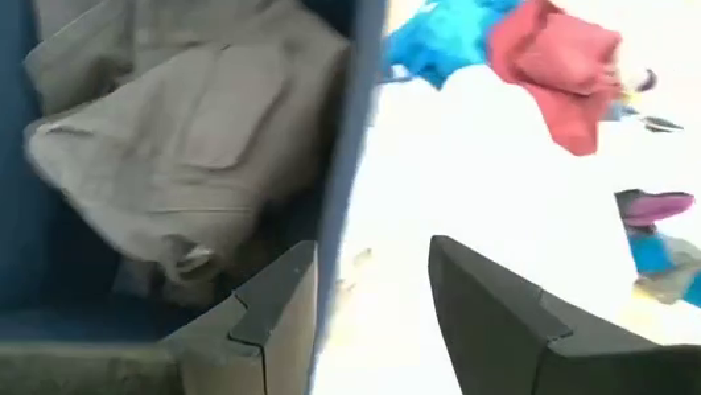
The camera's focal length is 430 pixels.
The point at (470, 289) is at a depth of 8.6 cm.
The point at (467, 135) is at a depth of 37.4 cm.
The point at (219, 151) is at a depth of 24.1 cm.
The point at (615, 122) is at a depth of 47.8 cm.
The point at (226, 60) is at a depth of 28.8 cm.
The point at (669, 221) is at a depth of 46.4 cm.
